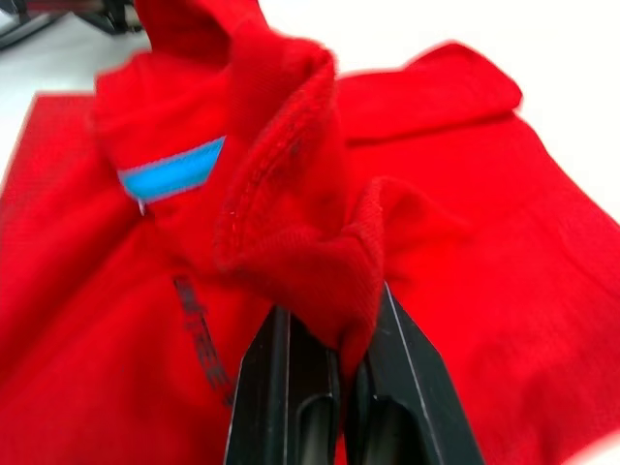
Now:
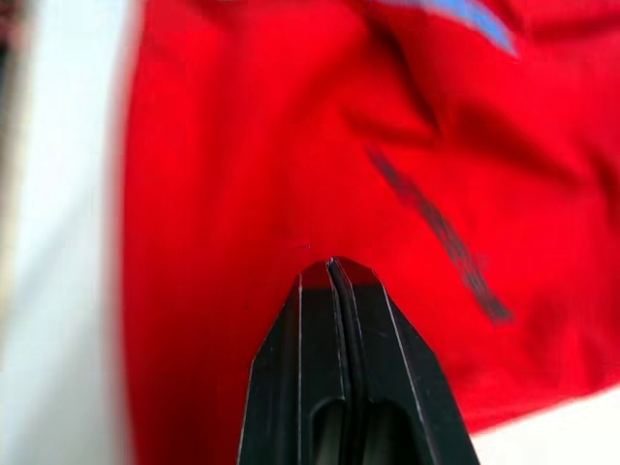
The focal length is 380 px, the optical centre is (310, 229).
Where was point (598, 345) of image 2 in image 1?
out of view
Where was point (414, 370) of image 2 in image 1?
on the gripper
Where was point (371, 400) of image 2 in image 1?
on the gripper
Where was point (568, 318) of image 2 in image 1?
out of view
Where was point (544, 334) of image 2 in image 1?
out of view
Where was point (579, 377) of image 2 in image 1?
out of view
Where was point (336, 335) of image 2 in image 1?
on the gripper
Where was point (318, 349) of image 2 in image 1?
on the gripper
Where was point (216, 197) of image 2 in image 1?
out of view
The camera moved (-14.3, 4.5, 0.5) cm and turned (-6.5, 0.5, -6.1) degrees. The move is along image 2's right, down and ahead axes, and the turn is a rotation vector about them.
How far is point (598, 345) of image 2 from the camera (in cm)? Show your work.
Match in image 1: out of view, so can't triangulate
Depth ~ 12.0 cm
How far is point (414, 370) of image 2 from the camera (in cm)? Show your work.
Match in image 1: it moves with the camera, so can't triangulate
Depth ~ 6.0 cm
